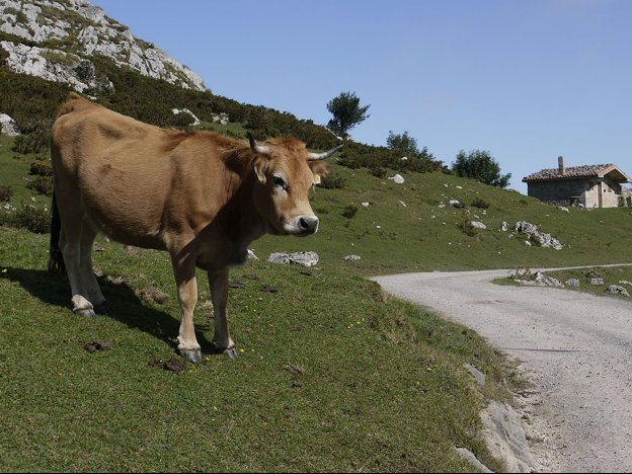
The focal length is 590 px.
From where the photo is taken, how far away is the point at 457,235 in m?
42.7

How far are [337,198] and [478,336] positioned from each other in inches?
1154

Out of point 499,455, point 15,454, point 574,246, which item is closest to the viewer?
point 499,455

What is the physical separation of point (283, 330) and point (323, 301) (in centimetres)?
233

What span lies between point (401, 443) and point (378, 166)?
49.1 meters

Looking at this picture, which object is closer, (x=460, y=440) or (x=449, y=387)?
(x=460, y=440)

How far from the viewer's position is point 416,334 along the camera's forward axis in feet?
45.1

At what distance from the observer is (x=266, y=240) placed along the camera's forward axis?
32850mm

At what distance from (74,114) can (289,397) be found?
19.6 feet

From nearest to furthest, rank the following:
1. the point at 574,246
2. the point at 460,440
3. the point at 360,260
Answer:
the point at 460,440
the point at 360,260
the point at 574,246

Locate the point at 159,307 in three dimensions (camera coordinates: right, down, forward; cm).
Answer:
(-290, 130, 1101)

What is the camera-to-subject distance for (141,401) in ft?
23.8

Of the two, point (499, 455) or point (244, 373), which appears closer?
point (499, 455)

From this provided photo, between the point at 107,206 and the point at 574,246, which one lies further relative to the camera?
the point at 574,246

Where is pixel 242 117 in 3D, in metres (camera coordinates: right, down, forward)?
(-7.15, -11.60, 57.77)

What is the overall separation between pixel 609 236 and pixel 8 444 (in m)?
53.6

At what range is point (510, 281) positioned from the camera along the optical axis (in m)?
29.8

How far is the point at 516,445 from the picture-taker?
12.4 ft

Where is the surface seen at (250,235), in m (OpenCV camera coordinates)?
(-0.89, -0.02, 8.09)

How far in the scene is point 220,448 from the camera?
6423mm

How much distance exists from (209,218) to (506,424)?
4657mm

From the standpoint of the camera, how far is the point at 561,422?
5175 millimetres

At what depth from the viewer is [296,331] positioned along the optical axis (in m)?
10.7
